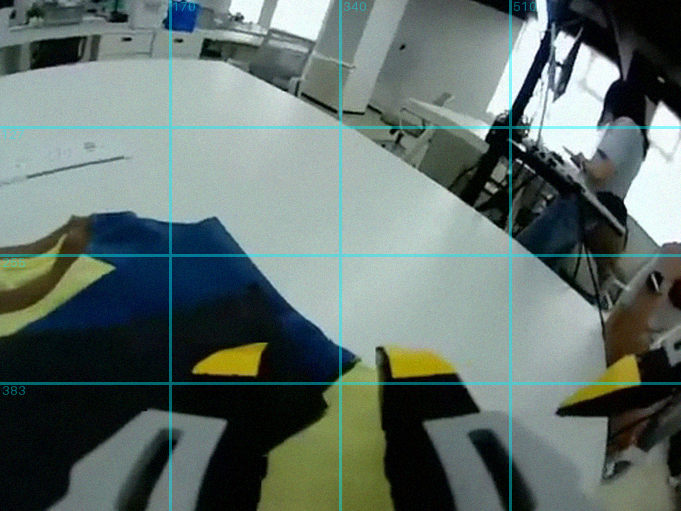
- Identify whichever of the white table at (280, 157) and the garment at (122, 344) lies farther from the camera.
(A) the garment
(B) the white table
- B
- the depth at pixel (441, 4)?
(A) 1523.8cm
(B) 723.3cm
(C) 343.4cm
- C
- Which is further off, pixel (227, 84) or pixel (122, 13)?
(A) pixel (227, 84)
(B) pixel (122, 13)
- B
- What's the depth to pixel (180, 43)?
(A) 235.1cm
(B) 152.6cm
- B
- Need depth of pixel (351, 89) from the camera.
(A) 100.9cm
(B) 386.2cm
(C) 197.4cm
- B
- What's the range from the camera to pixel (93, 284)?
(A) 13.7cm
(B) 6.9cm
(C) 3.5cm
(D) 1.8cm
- A
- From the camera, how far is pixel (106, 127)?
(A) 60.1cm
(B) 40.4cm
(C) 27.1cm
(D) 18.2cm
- C
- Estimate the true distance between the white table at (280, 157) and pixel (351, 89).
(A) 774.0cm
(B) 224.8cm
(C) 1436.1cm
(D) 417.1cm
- D
